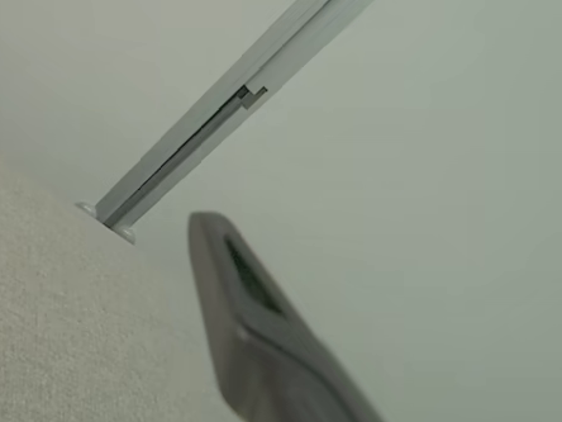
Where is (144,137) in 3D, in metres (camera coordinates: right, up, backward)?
(-0.158, 0.086, -0.746)

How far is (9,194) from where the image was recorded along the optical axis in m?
0.388

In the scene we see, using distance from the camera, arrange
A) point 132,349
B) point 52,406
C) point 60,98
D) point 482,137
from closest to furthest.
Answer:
point 52,406, point 132,349, point 60,98, point 482,137

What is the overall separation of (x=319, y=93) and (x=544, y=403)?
735 mm

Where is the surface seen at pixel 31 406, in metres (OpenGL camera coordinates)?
(-0.109, -0.089, -0.272)

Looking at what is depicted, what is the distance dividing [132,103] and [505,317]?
26.47 inches

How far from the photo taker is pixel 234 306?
0.276 feet

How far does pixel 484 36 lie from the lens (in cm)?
80.1

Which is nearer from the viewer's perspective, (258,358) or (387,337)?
(258,358)

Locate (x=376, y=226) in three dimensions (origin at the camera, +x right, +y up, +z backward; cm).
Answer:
(12.2, -1.9, -93.1)

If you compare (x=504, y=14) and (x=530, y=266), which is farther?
(x=530, y=266)

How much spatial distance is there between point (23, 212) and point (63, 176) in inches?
14.62

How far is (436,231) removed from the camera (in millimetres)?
959

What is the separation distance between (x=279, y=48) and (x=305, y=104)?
0.084m

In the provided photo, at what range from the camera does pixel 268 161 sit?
0.828 meters

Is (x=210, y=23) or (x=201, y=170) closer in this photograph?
(x=210, y=23)

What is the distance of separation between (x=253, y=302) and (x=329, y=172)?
30.74 inches

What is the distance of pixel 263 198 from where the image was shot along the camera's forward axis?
33.83 inches

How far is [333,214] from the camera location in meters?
0.901

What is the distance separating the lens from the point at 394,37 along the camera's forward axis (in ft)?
2.538

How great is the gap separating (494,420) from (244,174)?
68.2 centimetres

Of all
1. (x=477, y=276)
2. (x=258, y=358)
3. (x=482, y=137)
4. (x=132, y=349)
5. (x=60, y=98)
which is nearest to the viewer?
(x=258, y=358)

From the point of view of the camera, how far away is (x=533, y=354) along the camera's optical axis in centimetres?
115.1
